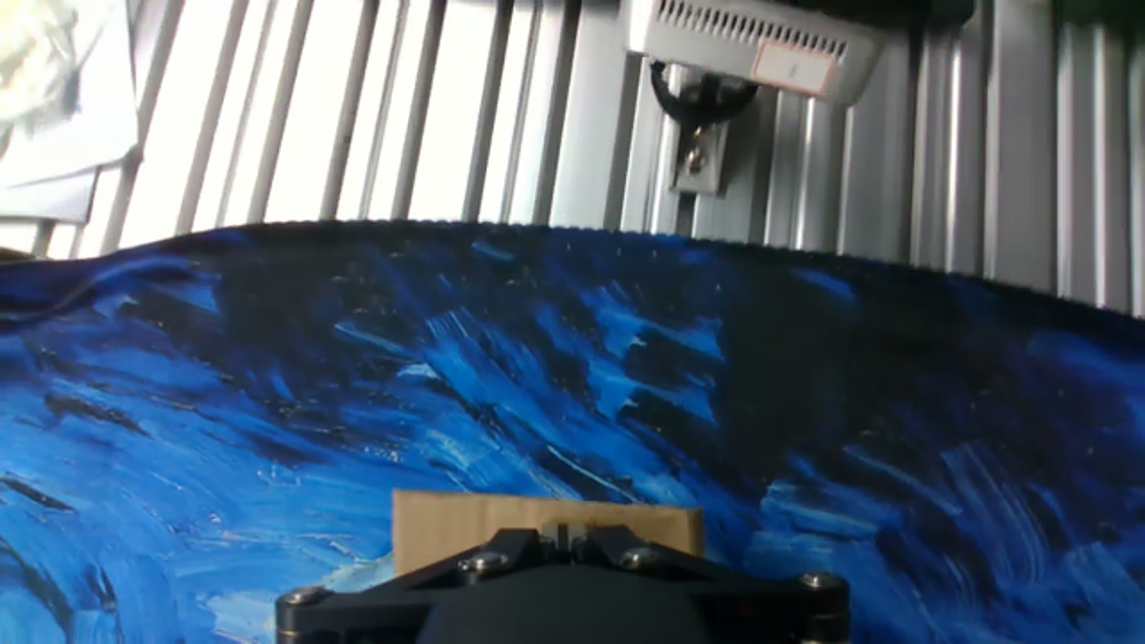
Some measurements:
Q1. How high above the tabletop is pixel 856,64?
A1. It's 6.9 in up.

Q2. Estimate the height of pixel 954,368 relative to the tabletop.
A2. Its height is 0.0 in.

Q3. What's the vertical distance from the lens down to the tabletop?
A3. The camera is at 16.2 in.

